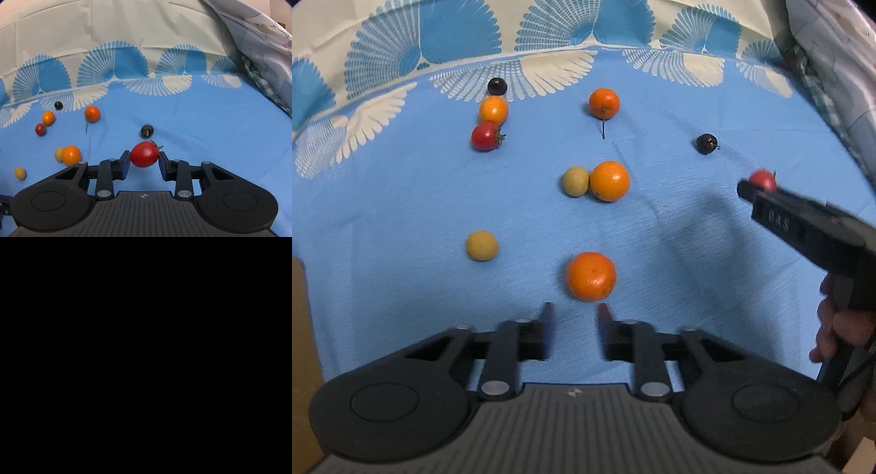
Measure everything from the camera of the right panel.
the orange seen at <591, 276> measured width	3.9 cm
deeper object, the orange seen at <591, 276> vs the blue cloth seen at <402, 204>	the blue cloth
